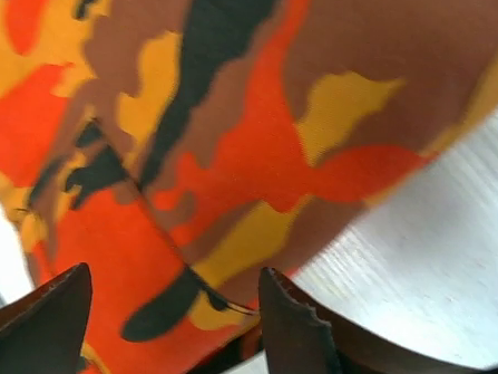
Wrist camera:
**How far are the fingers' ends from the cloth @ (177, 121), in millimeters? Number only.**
82

